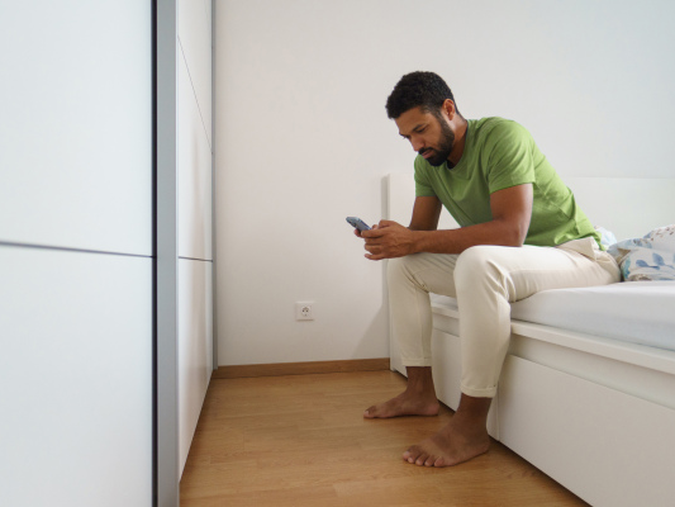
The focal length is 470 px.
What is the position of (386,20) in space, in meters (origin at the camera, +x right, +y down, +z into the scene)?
(0.24, -1.15, 2.32)

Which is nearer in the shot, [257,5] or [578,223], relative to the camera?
[578,223]

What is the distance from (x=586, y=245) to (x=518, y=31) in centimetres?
161

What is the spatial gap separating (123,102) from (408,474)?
96 cm

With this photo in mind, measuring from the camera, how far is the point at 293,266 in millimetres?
2176

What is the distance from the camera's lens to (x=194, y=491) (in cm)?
101

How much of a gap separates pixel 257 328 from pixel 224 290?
0.23 m

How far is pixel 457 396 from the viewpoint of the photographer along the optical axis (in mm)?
1463

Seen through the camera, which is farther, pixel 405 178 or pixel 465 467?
pixel 405 178

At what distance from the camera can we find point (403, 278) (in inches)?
62.1

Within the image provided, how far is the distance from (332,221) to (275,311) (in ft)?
1.64

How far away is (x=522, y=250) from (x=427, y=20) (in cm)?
162

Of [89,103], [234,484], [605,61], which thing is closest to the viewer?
[89,103]

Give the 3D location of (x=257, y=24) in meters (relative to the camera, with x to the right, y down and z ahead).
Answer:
(-0.37, -1.07, 2.18)

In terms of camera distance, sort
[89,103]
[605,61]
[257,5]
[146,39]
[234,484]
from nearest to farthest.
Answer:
[89,103]
[146,39]
[234,484]
[257,5]
[605,61]

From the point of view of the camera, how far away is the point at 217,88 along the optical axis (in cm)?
213

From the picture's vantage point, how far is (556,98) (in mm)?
2519

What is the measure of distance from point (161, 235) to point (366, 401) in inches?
41.4

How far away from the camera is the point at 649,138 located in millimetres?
2648

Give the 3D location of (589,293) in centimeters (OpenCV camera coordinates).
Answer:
(55, 9, 103)

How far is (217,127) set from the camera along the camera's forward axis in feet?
6.99

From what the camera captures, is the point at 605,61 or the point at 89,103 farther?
the point at 605,61

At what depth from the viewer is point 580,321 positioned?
3.37ft
